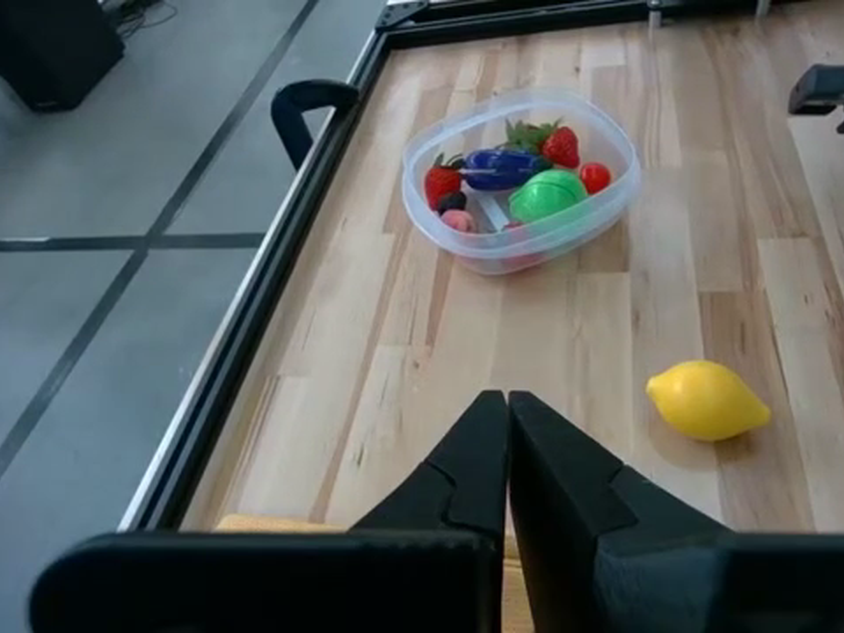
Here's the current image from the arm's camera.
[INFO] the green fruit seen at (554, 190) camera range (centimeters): 41.4
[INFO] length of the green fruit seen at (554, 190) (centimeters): 5.4
